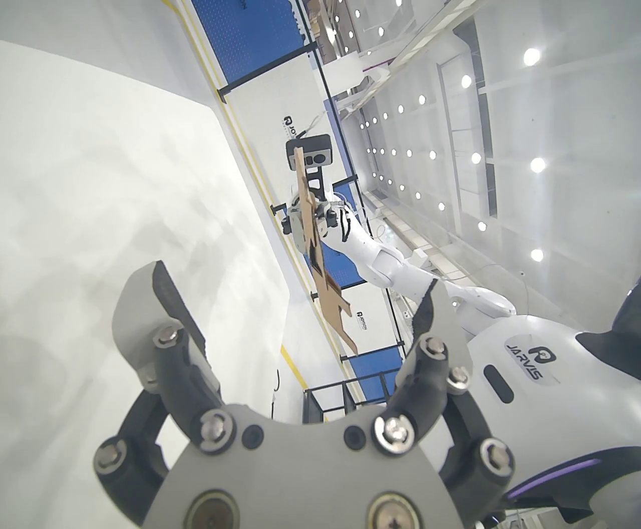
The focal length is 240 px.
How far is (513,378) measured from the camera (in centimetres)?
35.2

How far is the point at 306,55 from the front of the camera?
7.978 ft

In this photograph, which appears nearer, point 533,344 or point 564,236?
point 533,344

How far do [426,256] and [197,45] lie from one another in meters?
5.479

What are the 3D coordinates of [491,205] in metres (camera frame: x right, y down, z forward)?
(3.347, -1.150, 4.203)

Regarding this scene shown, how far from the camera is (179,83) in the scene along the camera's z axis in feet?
5.905

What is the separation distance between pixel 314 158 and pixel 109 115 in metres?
0.267

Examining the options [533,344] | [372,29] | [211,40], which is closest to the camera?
[533,344]

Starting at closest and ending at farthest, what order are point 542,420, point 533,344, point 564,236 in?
1. point 542,420
2. point 533,344
3. point 564,236

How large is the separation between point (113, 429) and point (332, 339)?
12.638 feet

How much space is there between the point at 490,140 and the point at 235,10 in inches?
157.25

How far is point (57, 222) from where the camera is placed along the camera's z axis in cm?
19.2

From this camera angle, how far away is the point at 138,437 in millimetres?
65

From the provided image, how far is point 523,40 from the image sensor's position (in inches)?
100.36

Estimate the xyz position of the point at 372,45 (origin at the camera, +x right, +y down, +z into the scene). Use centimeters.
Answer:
(131.4, -440.1, 448.8)

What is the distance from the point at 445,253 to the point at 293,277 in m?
4.296

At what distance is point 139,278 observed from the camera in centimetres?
9.3

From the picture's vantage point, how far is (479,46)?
311.7cm

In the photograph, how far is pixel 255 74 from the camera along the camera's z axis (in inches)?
99.74

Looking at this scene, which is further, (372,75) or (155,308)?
(372,75)

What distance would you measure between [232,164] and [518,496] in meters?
0.877

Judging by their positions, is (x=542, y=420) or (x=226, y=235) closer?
(x=542, y=420)

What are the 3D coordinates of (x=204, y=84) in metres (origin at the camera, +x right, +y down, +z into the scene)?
(-1.025, -1.846, 2.307)
